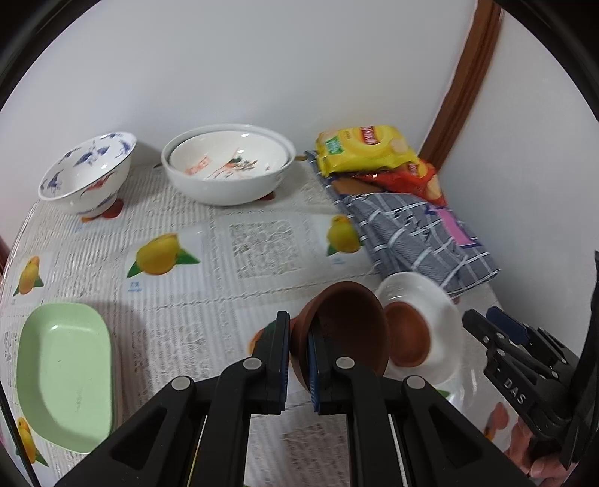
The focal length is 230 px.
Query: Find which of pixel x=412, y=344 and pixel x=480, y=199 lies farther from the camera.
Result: pixel x=480, y=199
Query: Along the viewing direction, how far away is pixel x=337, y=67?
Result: 32.0cm
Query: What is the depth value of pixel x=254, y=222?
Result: 29.9cm
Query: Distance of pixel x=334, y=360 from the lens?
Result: 7.8cm
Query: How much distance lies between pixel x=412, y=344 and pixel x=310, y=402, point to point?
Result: 11.9cm
